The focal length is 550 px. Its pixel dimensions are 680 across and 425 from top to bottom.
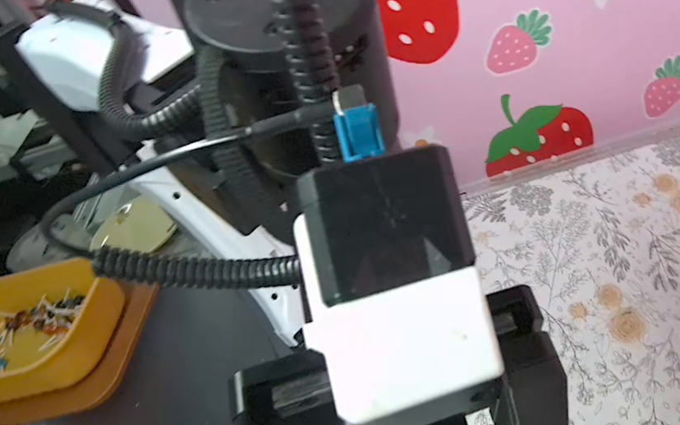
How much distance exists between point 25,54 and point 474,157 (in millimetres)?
547

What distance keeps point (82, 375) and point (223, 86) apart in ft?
2.194

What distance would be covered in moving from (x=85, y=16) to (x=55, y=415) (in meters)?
0.574

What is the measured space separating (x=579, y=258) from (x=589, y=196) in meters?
0.097

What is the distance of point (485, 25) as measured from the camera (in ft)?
2.177

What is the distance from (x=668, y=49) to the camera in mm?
663

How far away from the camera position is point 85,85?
1.311 ft

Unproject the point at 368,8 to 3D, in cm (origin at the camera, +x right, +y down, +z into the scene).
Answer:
(1.1, -6.4, 19.0)

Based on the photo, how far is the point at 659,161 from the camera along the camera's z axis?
2.154ft

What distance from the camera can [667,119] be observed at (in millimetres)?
732

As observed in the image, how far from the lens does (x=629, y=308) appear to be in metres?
0.549

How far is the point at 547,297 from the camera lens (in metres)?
0.603

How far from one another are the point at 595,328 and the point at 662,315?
0.237ft

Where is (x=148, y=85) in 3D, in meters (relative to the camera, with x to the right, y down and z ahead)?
(-0.090, -0.059, 0.309)

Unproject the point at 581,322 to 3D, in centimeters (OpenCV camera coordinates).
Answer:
(26.5, 11.4, 56.4)

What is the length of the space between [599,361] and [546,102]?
1.157 feet

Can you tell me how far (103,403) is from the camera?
30.55 inches

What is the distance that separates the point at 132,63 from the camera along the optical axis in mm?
322
